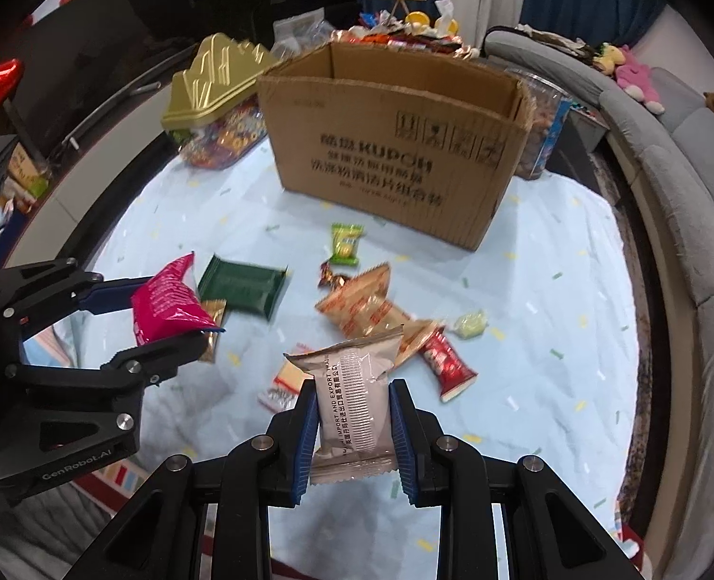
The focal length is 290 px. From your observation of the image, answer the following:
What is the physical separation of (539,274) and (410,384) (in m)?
0.182

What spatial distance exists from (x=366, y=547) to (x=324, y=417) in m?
0.154

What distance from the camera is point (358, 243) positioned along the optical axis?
28.4 centimetres

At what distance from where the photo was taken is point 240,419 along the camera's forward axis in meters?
0.207

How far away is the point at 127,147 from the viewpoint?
0.832m

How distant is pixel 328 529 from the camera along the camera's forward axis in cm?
16.2

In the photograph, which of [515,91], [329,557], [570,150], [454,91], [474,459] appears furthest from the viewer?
[570,150]

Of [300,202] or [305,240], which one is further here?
[300,202]

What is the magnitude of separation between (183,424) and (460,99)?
1.421 feet

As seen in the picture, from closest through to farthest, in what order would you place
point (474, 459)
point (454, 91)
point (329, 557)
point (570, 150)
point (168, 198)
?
point (474, 459)
point (329, 557)
point (454, 91)
point (168, 198)
point (570, 150)

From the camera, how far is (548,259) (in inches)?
10.82

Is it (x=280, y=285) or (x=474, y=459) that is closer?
(x=474, y=459)

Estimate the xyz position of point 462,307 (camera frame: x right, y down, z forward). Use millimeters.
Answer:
(94, 15, 250)

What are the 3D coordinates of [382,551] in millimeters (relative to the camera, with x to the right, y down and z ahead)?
(20, 193, 152)

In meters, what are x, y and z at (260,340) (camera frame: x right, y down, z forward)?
(-0.084, 0.043, 0.241)

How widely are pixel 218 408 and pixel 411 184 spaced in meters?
0.254

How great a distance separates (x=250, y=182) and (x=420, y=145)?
23.7cm

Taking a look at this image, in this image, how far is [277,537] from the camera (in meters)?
0.158

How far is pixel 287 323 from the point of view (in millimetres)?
249

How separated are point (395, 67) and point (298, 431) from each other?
0.361m

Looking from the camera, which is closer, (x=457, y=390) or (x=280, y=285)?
(x=457, y=390)

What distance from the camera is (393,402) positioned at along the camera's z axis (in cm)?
9.9

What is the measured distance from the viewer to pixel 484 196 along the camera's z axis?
0.215m
